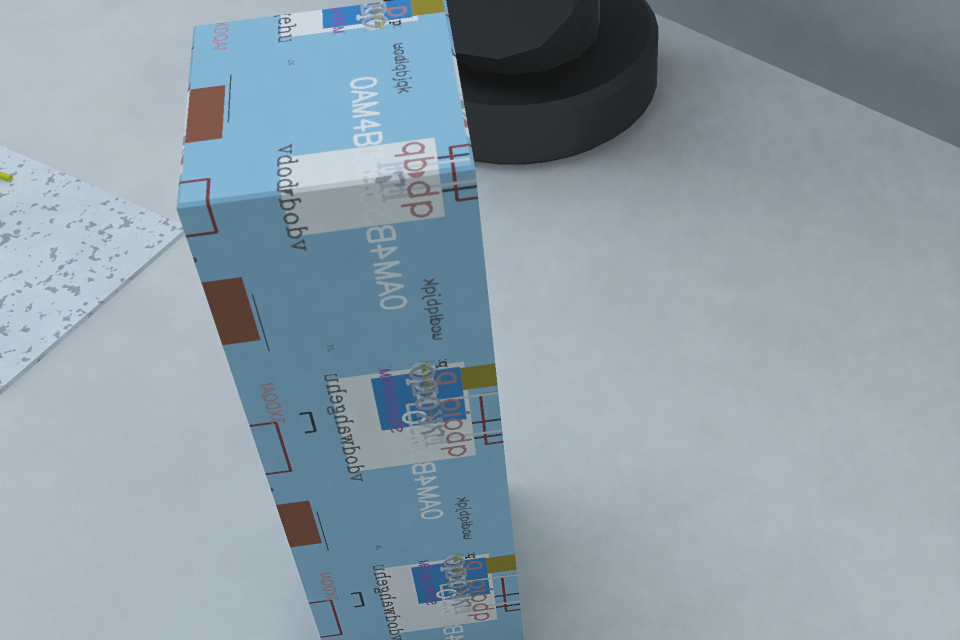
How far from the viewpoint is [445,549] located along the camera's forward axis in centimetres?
36.7

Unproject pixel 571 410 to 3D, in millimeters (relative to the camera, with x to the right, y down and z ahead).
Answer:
(36, 36, 488)

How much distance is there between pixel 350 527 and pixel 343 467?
0.092ft

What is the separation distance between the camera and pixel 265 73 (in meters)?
0.296

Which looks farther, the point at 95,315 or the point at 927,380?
the point at 95,315

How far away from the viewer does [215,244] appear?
0.895 ft

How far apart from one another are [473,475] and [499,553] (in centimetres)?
4.0

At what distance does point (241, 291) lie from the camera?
28.4 centimetres

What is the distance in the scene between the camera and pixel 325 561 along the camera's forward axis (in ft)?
1.196

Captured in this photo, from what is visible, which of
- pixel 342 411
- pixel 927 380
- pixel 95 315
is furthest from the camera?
pixel 95 315

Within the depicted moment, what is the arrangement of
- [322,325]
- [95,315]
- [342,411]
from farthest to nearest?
[95,315], [342,411], [322,325]

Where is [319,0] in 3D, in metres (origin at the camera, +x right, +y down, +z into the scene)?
(-0.093, -0.186, 0.716)

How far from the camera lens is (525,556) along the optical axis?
44.2cm

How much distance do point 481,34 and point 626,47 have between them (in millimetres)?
82

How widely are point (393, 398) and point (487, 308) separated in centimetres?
3.9

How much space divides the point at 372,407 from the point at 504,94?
0.964 feet

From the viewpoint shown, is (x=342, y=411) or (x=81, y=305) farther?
(x=81, y=305)

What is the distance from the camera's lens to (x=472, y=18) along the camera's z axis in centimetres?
55.2

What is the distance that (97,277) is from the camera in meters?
0.560

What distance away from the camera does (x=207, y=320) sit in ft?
1.769

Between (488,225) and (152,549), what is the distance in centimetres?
21.1

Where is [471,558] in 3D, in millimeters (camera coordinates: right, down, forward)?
(-3, 72, 372)
